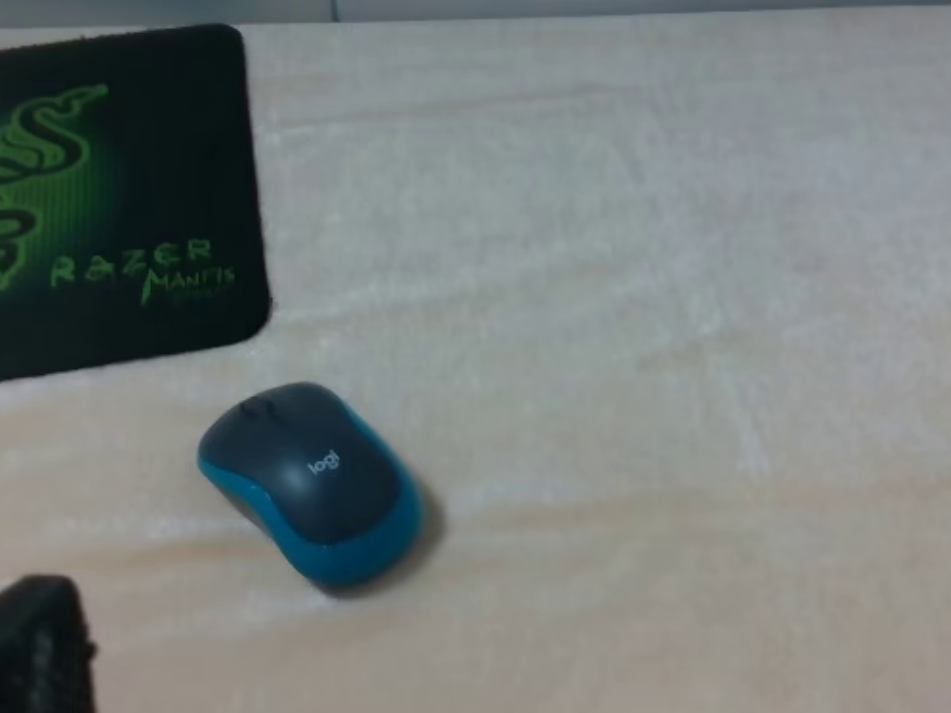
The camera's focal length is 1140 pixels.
The mouse lies at roughly 40 cm from the camera.
With the gripper as reference, the mouse sits to the left.
